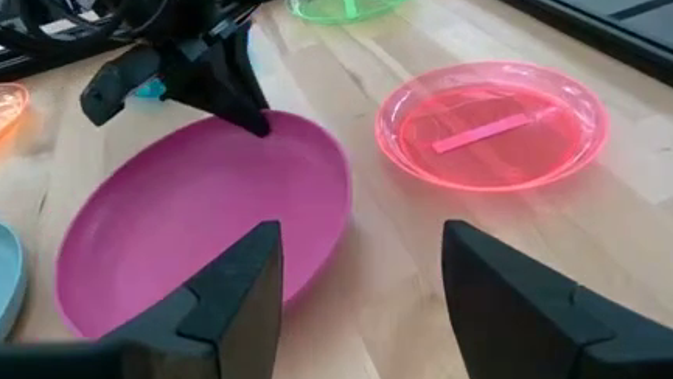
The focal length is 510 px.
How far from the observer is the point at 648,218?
0.925 ft

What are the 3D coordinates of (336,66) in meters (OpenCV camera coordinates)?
(-0.001, -0.118, 0.480)

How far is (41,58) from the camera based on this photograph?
0.59 m

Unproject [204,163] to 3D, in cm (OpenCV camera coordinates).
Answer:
(-10.1, -2.0, 38.0)

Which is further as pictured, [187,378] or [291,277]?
[291,277]

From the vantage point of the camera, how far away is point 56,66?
60.5cm

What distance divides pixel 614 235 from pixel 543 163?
0.07 meters

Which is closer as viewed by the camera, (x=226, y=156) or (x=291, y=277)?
(x=291, y=277)

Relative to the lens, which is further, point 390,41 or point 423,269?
point 390,41

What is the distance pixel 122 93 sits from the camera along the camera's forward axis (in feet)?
0.97

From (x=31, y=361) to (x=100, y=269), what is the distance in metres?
0.32

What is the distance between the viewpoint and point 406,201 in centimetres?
32.5

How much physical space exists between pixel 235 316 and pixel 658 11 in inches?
97.50

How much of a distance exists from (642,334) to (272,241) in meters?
0.06

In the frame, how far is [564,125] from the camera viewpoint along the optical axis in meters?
0.35

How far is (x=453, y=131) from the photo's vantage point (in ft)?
1.21

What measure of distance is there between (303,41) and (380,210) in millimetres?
277

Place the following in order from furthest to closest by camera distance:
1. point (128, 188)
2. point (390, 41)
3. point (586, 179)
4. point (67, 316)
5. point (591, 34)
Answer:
point (390, 41), point (591, 34), point (128, 188), point (586, 179), point (67, 316)

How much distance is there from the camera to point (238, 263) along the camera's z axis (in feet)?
0.27

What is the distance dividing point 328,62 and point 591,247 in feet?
0.97

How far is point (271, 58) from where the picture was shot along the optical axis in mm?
514

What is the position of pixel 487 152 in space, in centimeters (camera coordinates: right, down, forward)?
(10.1, -2.5, 34.7)

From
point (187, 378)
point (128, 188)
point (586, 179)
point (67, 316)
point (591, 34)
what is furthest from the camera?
point (591, 34)
